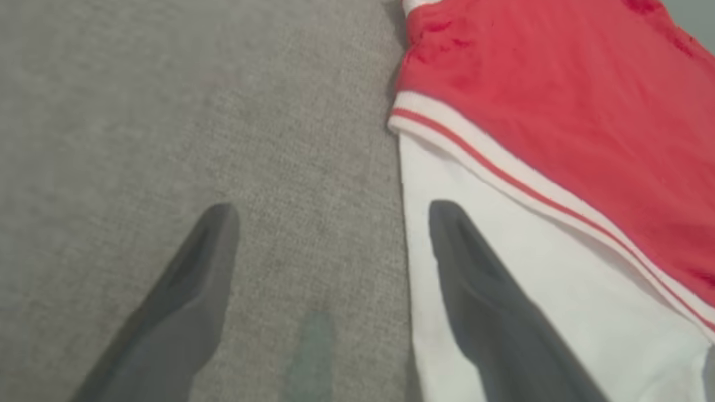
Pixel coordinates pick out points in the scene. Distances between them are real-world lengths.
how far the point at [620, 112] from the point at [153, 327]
approx. 24.5 cm

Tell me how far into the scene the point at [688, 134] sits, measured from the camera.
approx. 27.6 cm

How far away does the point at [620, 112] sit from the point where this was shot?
approx. 24.5 cm

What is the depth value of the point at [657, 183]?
approx. 22.3 cm

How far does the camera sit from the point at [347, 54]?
approx. 18.3 cm

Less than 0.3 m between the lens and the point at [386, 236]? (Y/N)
Y

